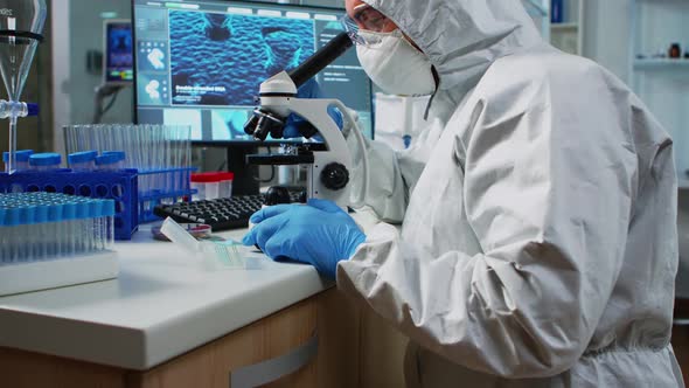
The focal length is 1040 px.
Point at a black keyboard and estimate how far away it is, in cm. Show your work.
Position in the image: (217, 210)
Opposite edges: (157, 215), (299, 200)
Size in pixels = √((299 − 157)² + (215 − 200)²) = 143 px
Physical size ≈ 27.0 cm
Depth = focal length × physical size / size in pixels = 1040 × 27.0 / 143 = 196.4 cm
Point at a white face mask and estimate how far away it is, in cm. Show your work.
Position in the image: (396, 64)
Opposite edges: (359, 33), (433, 91)
Size in pixels = √((433 − 359)² + (91 − 33)²) = 94 px
Physical size ≈ 17.7 cm
Depth = focal length × physical size / size in pixels = 1040 × 17.7 / 94 = 195.8 cm
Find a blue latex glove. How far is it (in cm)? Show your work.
Position in the image: (306, 234)
Opposite edges: (252, 228), (364, 240)
Size in pixels = √((364 − 252)² + (240 − 228)²) = 113 px
Physical size ≈ 18.2 cm
Depth = focal length × physical size / size in pixels = 1040 × 18.2 / 113 = 167.5 cm
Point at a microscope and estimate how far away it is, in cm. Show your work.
Position in the image: (317, 115)
Opposite edges: (293, 70), (326, 199)
Size in pixels = √((326 − 293)² + (199 − 70)²) = 133 px
Physical size ≈ 23.9 cm
Depth = focal length × physical size / size in pixels = 1040 × 23.9 / 133 = 186.9 cm
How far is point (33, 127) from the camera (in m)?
2.158
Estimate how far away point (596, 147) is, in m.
1.506
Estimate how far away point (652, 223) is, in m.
1.618
